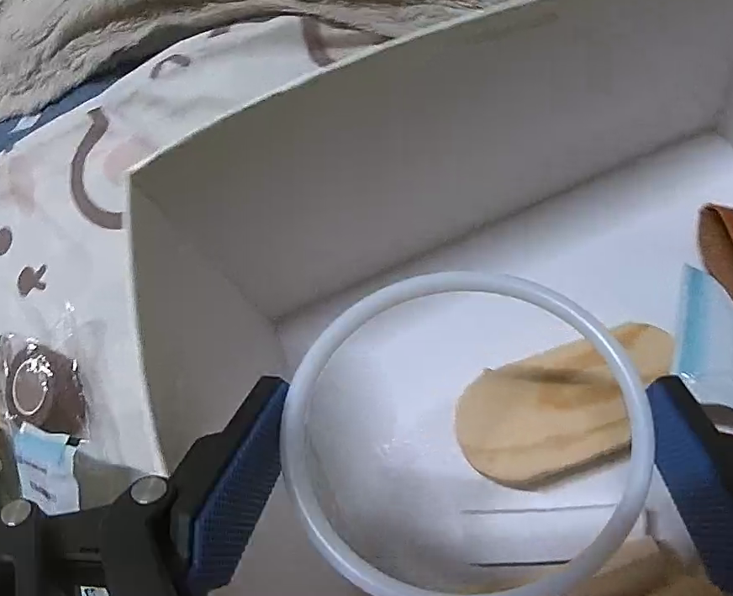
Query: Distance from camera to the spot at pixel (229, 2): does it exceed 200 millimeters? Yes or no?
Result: Yes
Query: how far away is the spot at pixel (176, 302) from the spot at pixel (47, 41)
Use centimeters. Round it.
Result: 35 centimeters
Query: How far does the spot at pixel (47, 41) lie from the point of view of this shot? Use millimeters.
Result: 329 millimeters
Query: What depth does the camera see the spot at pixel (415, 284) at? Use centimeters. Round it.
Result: 13 centimeters
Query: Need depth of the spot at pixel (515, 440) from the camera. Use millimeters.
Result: 171 millimeters
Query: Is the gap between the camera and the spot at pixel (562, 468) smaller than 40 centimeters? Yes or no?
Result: Yes
